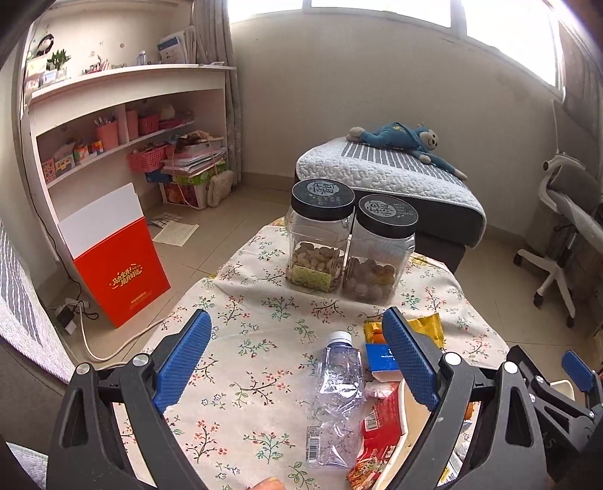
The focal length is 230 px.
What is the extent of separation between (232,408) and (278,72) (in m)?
1.310

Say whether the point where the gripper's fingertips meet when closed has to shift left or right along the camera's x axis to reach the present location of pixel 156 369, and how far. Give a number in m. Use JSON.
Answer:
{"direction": "left", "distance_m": 0.051}

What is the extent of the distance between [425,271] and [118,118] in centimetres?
120.6

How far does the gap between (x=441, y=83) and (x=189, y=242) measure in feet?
4.529

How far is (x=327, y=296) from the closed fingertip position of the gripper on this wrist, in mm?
256

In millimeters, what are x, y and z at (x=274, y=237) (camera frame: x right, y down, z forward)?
(-48, -26, 502)

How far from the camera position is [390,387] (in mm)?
229

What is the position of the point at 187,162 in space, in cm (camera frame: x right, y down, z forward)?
(-50.8, -40.2, 93.9)

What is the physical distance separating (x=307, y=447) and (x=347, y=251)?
27.2 cm

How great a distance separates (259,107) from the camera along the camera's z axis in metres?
1.085

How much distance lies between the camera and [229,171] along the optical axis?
118.9 cm

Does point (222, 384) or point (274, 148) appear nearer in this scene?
point (222, 384)

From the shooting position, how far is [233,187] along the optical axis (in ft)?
4.413

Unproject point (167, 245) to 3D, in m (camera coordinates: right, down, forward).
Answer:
(-0.560, -0.016, 0.899)

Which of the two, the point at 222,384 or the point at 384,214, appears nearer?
the point at 222,384

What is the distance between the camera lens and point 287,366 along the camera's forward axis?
11.08 inches

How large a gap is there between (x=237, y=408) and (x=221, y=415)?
23 millimetres

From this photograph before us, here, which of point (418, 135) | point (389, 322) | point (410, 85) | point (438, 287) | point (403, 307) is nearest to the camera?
point (389, 322)

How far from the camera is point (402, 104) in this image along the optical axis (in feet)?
2.841

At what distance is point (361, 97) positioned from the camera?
915 mm

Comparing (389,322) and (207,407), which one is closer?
(389,322)

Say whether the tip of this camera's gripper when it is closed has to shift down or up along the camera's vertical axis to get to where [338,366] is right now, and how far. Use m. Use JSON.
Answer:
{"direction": "down", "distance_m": 0.099}

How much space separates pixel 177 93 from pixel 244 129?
468mm

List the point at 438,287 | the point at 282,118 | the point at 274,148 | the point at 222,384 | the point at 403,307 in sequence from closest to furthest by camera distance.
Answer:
the point at 222,384
the point at 403,307
the point at 438,287
the point at 282,118
the point at 274,148

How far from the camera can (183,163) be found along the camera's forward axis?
0.941 meters

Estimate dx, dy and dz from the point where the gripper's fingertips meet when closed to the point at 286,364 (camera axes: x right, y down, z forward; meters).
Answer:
(-0.013, 0.118, 0.153)

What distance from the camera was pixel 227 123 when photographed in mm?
1099
